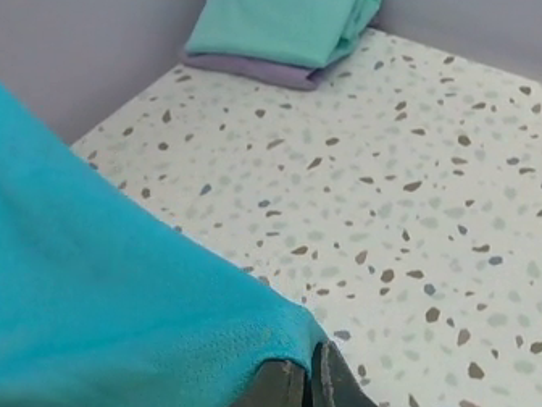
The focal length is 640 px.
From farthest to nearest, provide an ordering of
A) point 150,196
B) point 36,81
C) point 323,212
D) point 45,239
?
point 36,81, point 150,196, point 323,212, point 45,239

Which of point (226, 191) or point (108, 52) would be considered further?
point (108, 52)

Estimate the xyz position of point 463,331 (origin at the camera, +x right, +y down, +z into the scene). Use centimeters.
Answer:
(19.7, 13.1, 62.8)

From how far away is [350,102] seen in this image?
91.6cm

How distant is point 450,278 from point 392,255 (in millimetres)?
72

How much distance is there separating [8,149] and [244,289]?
0.303 ft

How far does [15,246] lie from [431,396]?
1.587 ft

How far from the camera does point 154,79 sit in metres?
1.091

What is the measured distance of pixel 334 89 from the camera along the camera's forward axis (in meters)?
0.943

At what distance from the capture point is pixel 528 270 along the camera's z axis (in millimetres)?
662

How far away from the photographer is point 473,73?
0.902 m

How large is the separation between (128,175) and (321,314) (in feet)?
1.227

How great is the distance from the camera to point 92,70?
1006 millimetres

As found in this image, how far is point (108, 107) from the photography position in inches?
41.32

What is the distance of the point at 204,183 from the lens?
86.4cm

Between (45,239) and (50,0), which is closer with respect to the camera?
(45,239)

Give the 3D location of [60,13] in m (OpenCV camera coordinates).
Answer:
(-0.293, -0.263, 0.938)

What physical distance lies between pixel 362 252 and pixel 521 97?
33.0 cm

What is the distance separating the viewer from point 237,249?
0.770 metres

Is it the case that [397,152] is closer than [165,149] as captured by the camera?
Yes

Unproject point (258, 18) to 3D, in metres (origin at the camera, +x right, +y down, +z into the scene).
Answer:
(-0.017, -0.279, 1.006)

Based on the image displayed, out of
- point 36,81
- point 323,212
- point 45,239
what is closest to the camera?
point 45,239

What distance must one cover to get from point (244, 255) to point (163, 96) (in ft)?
1.208
